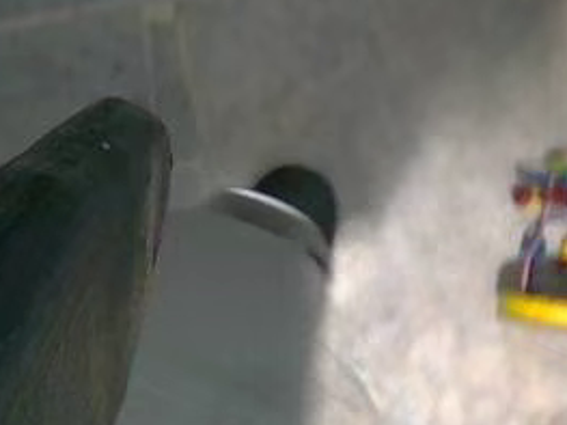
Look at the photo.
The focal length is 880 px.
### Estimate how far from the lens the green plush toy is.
No green plush toy visible.

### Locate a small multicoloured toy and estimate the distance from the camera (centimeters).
563,253, 63.1 cm

